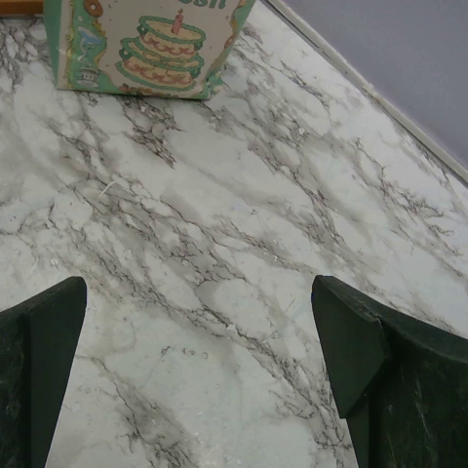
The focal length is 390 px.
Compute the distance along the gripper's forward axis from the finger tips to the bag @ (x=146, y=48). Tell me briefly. About 12.5 inches.
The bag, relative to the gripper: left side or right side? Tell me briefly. Confirmed: left.
